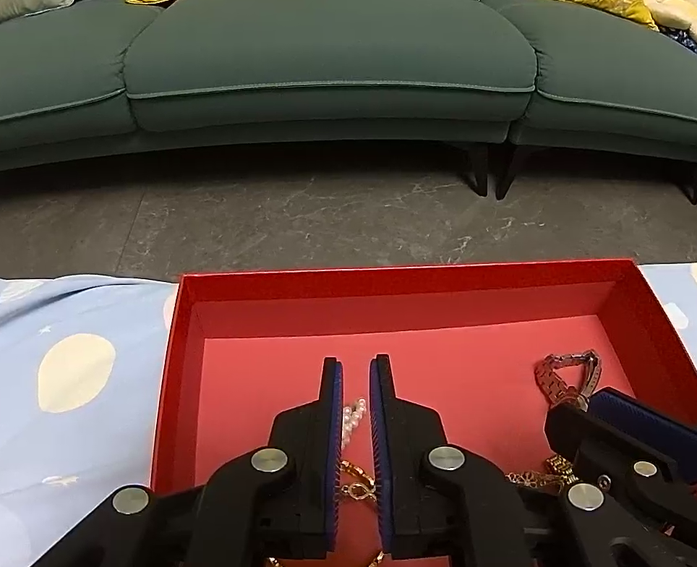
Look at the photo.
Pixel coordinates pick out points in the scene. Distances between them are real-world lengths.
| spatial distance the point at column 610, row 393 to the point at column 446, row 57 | 0.652 m. |
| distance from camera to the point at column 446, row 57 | 0.645 m. |
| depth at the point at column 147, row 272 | 0.769 m. |
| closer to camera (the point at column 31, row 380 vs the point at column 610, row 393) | The point at column 610, row 393. |
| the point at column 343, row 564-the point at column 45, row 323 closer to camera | The point at column 343, row 564. |
